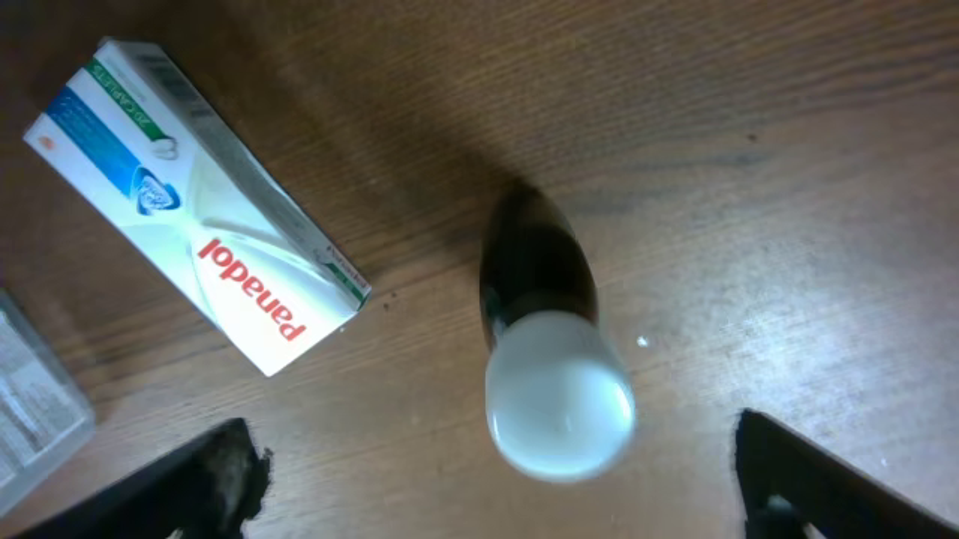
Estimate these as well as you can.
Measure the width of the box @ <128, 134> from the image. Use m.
0.054 m
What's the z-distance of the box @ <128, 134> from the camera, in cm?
16.5 cm
